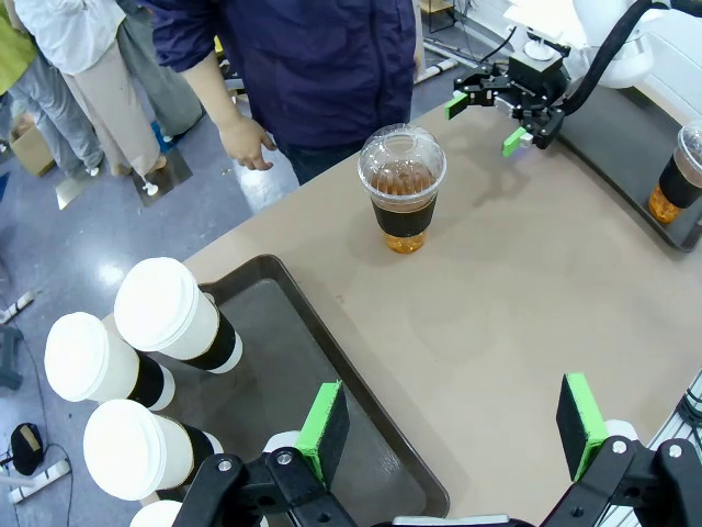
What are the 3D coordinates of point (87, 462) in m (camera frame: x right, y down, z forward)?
(-0.235, 0.172, 0.268)

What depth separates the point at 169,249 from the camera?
1617 mm

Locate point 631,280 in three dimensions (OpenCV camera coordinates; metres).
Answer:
(0.394, 0.016, 0.461)

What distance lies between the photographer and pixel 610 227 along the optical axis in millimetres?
499

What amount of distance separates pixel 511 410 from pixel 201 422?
0.373 m

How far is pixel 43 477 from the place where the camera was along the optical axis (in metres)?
1.139

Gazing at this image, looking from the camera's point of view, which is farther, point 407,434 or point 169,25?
point 169,25

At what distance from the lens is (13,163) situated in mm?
2168

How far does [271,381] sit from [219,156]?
1620mm

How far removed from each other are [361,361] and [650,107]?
743 millimetres

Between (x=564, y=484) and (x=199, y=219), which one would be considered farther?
(x=199, y=219)

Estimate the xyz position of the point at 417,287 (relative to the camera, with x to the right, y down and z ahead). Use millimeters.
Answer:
(84, 22, 496)

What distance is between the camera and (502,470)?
0.386 meters

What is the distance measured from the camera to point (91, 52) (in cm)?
111.7

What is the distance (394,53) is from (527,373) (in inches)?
20.80

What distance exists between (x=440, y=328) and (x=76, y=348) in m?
0.403

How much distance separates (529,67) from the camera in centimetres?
41.5

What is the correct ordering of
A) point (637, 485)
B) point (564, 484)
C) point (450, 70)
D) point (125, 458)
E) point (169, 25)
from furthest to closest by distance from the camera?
point (450, 70) → point (169, 25) → point (564, 484) → point (125, 458) → point (637, 485)

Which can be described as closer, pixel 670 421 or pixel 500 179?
pixel 670 421

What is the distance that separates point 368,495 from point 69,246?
202.2 cm

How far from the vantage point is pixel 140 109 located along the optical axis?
4.964 ft

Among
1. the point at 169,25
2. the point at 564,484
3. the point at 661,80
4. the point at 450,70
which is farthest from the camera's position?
the point at 450,70

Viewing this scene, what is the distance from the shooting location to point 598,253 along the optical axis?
486 millimetres
